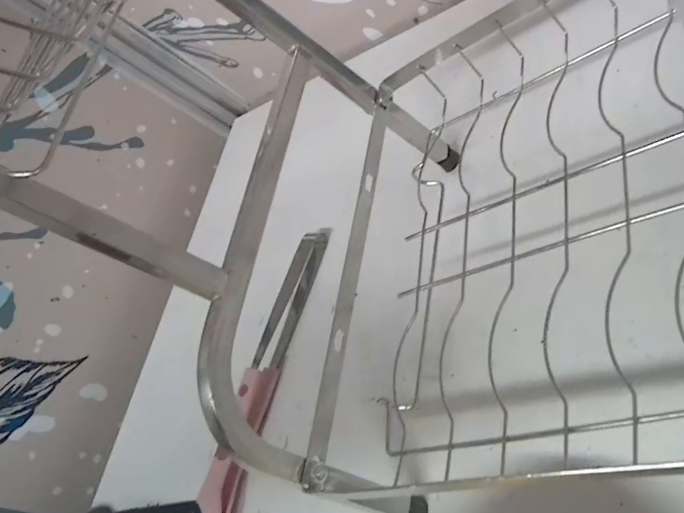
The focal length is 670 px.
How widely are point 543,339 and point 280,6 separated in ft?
1.633

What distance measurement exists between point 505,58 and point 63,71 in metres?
0.545

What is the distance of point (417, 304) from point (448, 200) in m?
0.074

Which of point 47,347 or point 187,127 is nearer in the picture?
point 47,347

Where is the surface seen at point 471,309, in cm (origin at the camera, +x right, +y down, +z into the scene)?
(8.4, 3.0, 42.7)

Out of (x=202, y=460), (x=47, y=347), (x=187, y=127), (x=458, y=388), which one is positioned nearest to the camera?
(x=458, y=388)

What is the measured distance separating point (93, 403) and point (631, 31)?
658 millimetres

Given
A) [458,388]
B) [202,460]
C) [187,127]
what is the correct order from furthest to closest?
[187,127] → [202,460] → [458,388]

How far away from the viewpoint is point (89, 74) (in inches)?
32.75

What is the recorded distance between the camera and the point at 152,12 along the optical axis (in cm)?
80.2

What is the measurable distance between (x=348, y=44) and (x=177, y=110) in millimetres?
261

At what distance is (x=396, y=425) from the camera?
0.444 m

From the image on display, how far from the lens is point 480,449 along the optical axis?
38.4 cm

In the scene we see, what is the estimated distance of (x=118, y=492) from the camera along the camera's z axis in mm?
697

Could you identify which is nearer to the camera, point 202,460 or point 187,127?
point 202,460

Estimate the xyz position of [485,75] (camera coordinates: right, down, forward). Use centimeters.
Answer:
(11.4, -13.4, 51.2)

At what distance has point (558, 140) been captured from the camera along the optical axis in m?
0.421

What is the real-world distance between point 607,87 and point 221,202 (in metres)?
0.499

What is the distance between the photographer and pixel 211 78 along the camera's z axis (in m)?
0.880

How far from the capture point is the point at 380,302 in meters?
0.501

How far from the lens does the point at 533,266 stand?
39.7cm

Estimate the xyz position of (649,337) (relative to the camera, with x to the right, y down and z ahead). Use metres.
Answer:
(0.153, 0.038, 0.322)
